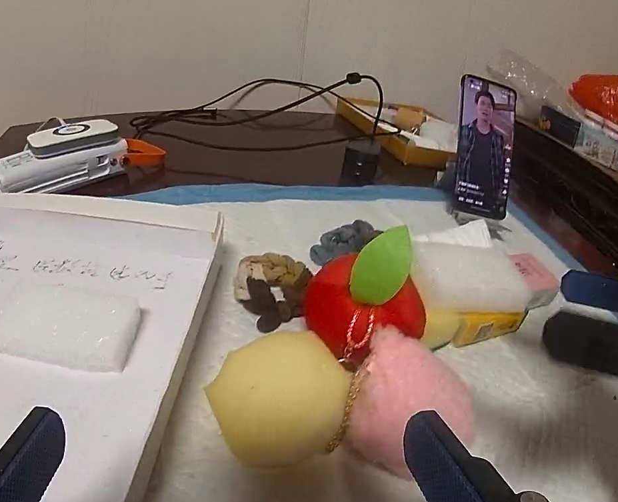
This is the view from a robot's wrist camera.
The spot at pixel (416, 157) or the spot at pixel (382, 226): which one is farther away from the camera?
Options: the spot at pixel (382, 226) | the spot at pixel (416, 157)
the spot at pixel (416, 157)

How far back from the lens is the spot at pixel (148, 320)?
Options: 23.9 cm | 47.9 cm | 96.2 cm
23.9 cm

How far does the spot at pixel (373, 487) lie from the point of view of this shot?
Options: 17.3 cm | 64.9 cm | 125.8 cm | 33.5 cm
17.3 cm

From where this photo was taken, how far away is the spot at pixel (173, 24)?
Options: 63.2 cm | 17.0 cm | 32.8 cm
63.2 cm

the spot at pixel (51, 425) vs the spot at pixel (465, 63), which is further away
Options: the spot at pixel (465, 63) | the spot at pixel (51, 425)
the spot at pixel (465, 63)

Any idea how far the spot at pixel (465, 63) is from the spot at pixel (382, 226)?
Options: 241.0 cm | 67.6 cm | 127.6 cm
67.6 cm

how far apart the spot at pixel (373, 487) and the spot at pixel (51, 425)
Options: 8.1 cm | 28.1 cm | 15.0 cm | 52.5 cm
15.0 cm

